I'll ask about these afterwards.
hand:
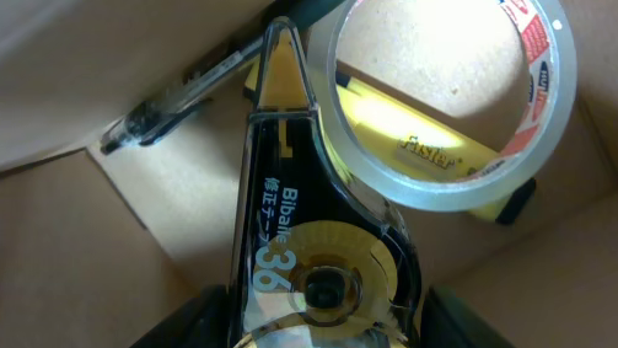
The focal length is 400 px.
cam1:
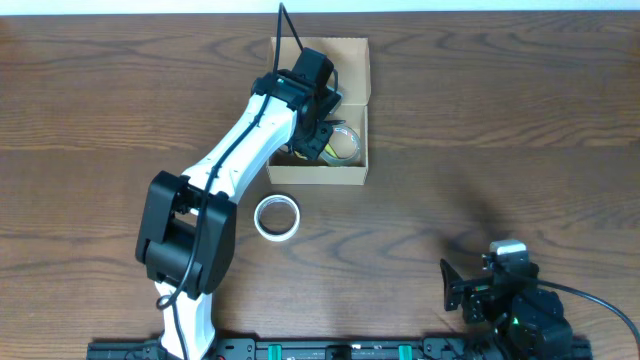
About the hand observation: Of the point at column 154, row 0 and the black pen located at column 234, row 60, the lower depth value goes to the point at column 154, row 0.
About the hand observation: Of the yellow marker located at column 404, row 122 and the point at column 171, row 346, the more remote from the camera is the yellow marker located at column 404, row 122.
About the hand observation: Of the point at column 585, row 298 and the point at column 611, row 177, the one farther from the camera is the point at column 611, row 177.
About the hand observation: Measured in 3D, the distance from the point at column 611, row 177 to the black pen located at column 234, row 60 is 6 inches.
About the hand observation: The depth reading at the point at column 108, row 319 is 5 inches.
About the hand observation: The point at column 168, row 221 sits 7 inches from the camera.
